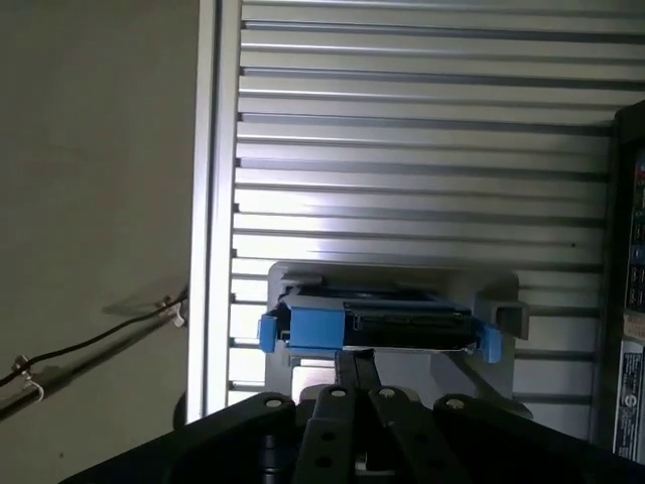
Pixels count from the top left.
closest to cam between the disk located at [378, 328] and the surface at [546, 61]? The disk located at [378, 328]
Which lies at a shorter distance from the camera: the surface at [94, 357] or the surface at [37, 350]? The surface at [94, 357]
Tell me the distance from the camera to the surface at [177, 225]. 117.3 cm
